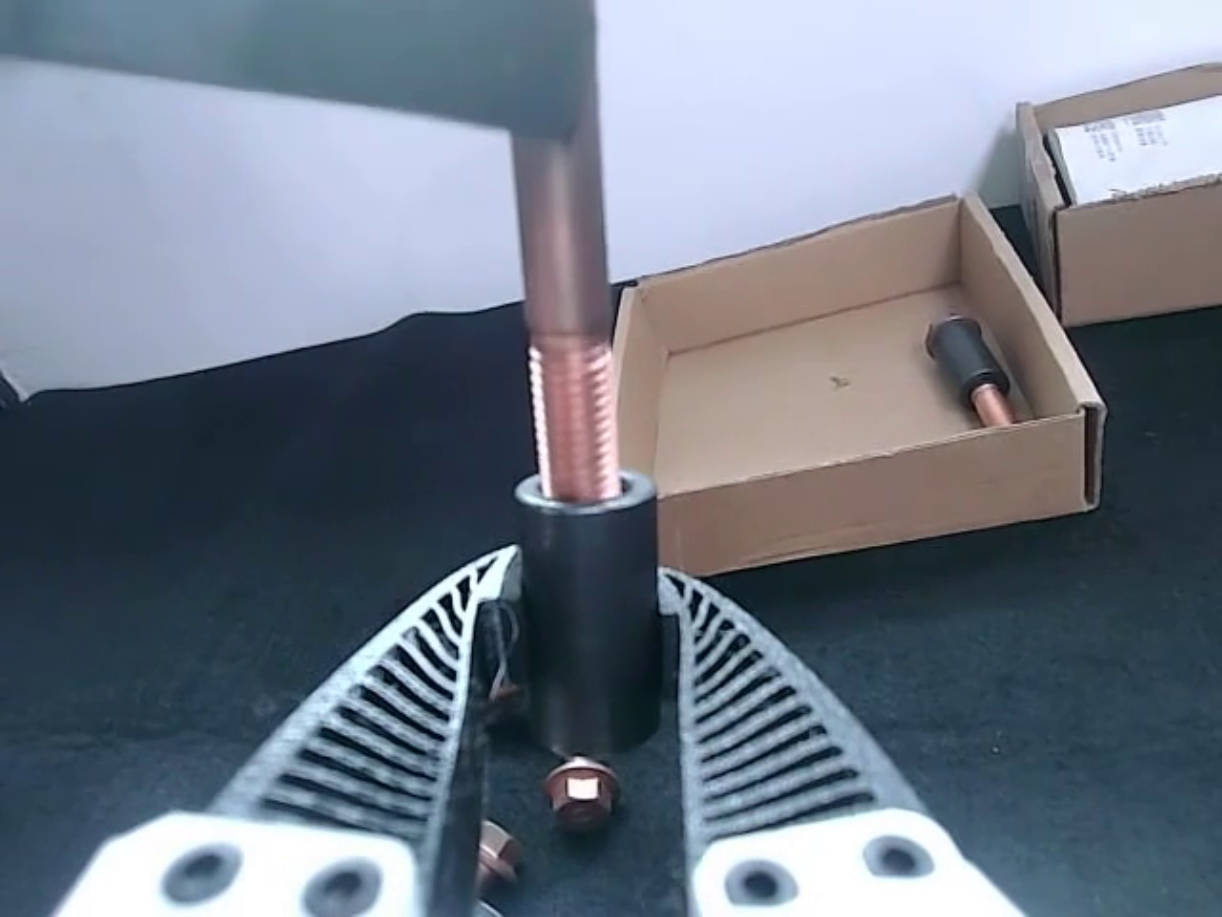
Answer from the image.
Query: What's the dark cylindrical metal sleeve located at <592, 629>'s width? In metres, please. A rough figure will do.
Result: Around 0.02 m across.
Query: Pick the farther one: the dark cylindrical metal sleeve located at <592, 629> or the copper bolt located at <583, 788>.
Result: I'd go with the copper bolt.
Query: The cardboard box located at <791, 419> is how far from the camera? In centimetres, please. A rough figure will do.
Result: I'd estimate 35 cm.
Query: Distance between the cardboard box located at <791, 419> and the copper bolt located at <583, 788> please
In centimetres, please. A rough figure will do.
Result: Roughly 18 cm in a straight line.
